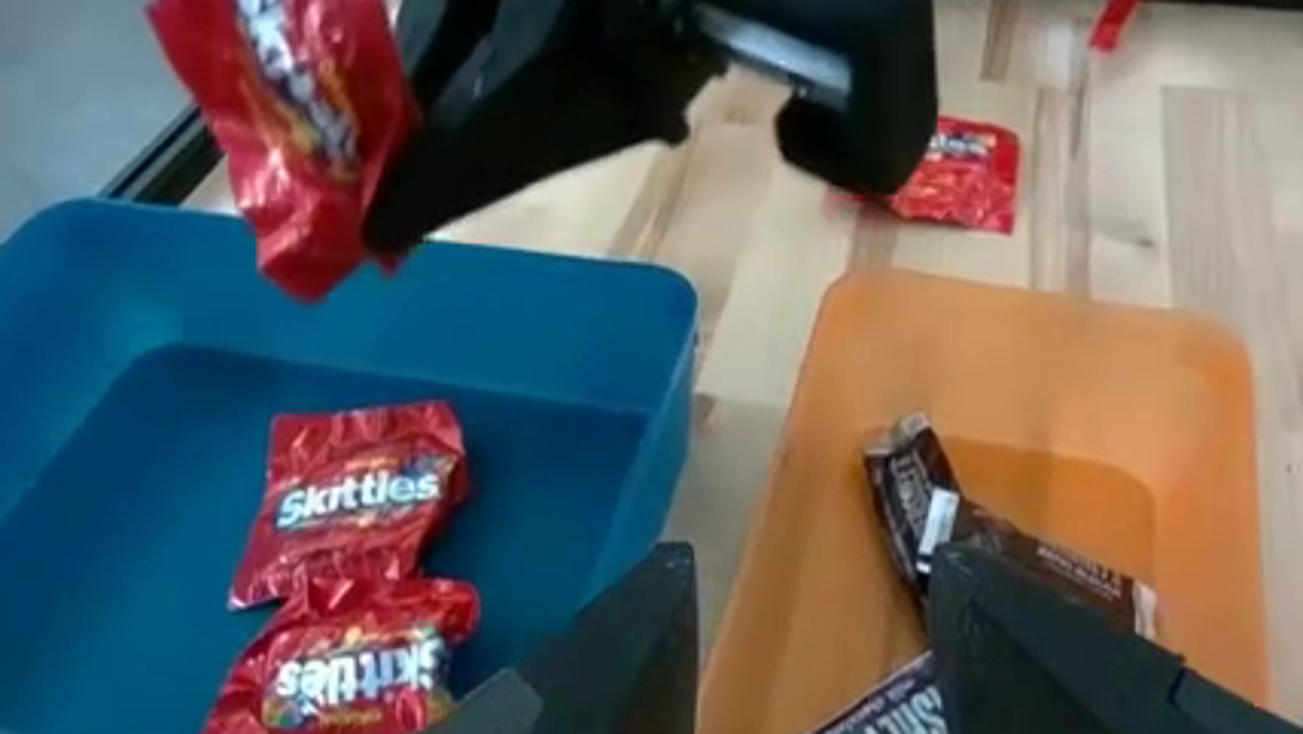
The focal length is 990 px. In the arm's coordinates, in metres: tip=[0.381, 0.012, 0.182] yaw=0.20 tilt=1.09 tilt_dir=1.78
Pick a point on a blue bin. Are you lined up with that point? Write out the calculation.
Blue bin: pixel (22, 434)
Spot straight below the gripper: below the picture
Offset right in the picture: about -0.274 m
Offset up in the picture: about 0.178 m
Picture right, in the arm's axes = (cos(yaw), sin(yaw)) = (cos(0.20), sin(0.20)) = (0.980, 0.199)
Picture up, in the arm's axes = (-sin(yaw), cos(yaw)) = (-0.199, 0.980)
Move = offset right * picture right + offset up * picture up = -0.274 * (0.980, 0.199) + 0.178 * (-0.199, 0.980) = (-0.304, 0.120) m
New position = tip + move = (0.381, 0.012) + (-0.304, 0.120) = (0.077, 0.132) m
Length of the move = sqrt((-0.304)^2 + 0.120^2) = 0.327 m
Lined up (within 0.02 m)? 0.327 >= 0.02, so no
